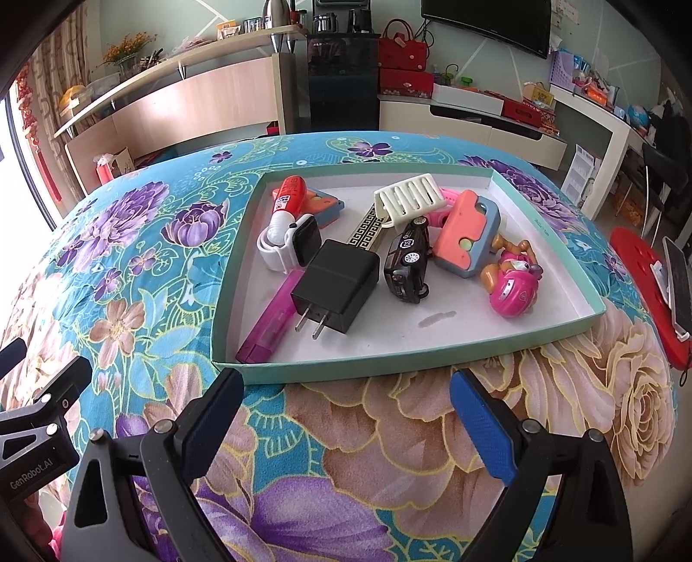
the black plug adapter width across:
43 mm
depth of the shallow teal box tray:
171 mm
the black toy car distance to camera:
173 mm
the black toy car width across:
28 mm
